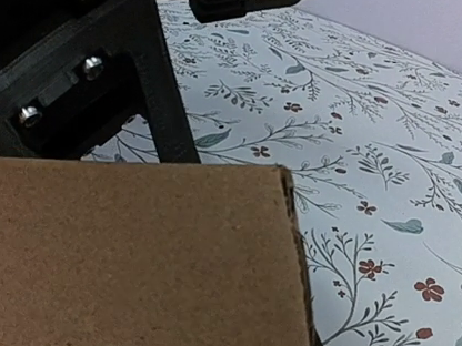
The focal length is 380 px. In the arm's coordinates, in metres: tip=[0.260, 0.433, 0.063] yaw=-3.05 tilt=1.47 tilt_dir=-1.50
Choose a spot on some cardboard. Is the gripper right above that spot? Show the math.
Cardboard: pixel (93, 281)
Where the gripper would land: (279, 324)
Error right in the image ≈ -0.040 m
Error up in the image ≈ -0.016 m, after correcting for the viewing angle (in raw pixels, the point is above the landing spot)
Image right, in the arm's axes = (cos(yaw), sin(yaw)) = (cos(-3.05), sin(-3.05)) = (-0.996, -0.091)
Image up, in the arm's axes = (-sin(yaw), cos(yaw)) = (0.091, -0.996)
Move = error right × image right + error up × image up = -0.040 × (-0.996, -0.091) + (-0.016) × (0.091, -0.996) = (0.038, 0.020) m
New position = tip + move = (0.260, 0.433) + (0.038, 0.020) = (0.298, 0.453) m
Length of the move = √(0.038² + 0.020²) = 0.043 m
Lined up (within 0.02 m)? 0.043 ≥ 0.02, so no
